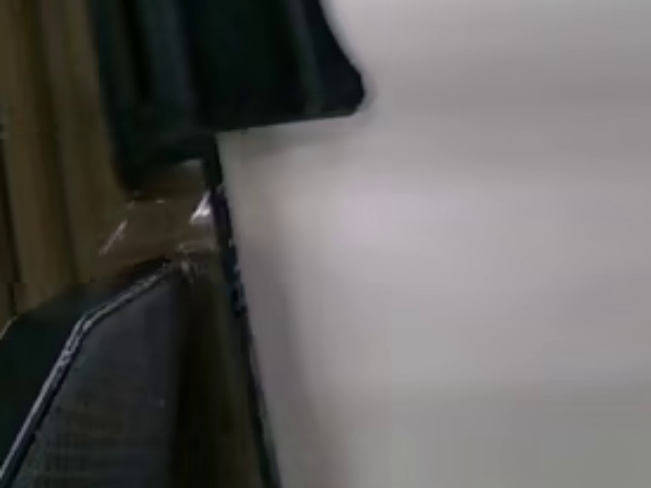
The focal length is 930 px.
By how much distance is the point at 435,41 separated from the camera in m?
0.12

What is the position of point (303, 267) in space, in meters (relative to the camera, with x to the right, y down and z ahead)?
(-0.002, 0.003, 0.108)

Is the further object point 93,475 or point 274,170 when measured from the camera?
point 274,170

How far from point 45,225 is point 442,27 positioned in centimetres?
5.4

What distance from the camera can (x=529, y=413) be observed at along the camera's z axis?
0.11 m

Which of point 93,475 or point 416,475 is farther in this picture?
point 416,475

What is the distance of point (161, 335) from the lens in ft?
0.29

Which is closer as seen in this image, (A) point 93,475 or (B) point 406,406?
(A) point 93,475

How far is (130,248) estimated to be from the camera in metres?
0.10

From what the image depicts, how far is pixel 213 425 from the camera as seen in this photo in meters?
0.10

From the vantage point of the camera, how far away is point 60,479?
6.9 centimetres

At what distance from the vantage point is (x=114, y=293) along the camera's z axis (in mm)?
83

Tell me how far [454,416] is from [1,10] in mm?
69

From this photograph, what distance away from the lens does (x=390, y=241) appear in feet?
0.36

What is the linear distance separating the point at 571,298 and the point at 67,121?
0.201 ft

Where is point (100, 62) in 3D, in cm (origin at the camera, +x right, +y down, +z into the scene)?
(-2.5, -2.0, 10.5)

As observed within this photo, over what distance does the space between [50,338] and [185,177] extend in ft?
0.11

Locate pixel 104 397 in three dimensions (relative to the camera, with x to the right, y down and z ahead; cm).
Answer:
(-1.8, 1.3, 7.7)

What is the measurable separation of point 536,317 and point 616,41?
0.127 feet

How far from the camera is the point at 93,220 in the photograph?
0.330 ft
